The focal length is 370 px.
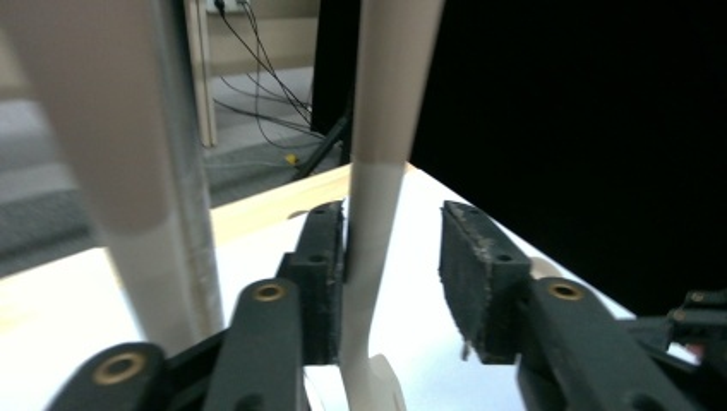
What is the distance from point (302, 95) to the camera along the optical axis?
195.7 centimetres

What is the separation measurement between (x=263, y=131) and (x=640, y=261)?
5.556 feet

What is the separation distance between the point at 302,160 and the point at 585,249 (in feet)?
4.036

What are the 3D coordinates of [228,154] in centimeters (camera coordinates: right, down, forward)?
(-63.0, -24.1, 174.9)

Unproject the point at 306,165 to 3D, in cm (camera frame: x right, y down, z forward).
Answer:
(-24.2, -17.4, 158.7)

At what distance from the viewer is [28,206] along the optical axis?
4.311 ft

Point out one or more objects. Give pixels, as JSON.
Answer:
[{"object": "handle", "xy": [378, 213]}]

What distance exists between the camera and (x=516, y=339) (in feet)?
0.265

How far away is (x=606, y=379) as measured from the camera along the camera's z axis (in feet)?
0.174

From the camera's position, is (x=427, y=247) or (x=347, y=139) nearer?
(x=427, y=247)

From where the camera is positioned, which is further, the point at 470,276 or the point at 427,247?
the point at 427,247

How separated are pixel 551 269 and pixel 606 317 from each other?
390 millimetres

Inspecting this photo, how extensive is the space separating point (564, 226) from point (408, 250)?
873mm

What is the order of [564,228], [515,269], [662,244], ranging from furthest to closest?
[564,228]
[662,244]
[515,269]

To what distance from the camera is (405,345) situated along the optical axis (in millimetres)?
370

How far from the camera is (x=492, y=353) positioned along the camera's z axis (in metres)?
0.084

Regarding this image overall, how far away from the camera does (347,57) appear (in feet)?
4.697

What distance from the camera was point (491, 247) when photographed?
0.277ft
